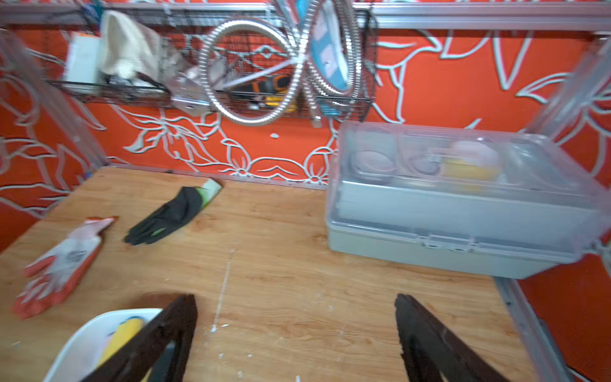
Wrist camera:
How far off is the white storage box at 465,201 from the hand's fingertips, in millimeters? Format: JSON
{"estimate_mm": 365}
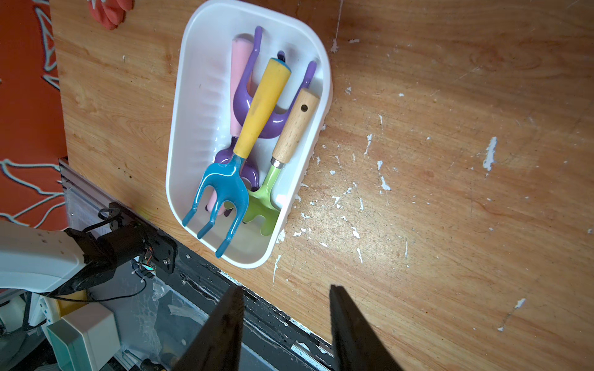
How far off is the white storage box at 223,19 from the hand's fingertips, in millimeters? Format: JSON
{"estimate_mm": 242}
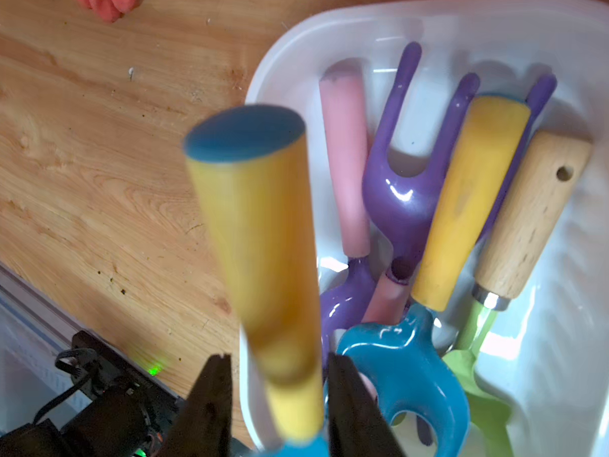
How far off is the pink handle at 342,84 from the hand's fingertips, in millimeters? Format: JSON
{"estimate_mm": 141}
